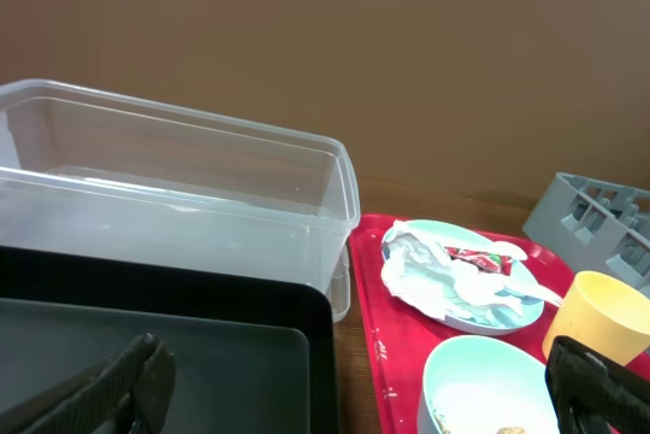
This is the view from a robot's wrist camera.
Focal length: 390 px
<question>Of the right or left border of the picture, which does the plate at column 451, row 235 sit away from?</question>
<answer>left</answer>
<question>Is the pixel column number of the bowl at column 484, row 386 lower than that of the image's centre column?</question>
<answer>no</answer>
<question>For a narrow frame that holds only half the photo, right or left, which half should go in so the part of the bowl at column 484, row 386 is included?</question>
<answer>right</answer>
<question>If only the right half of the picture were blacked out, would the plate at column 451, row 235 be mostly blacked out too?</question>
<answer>yes</answer>
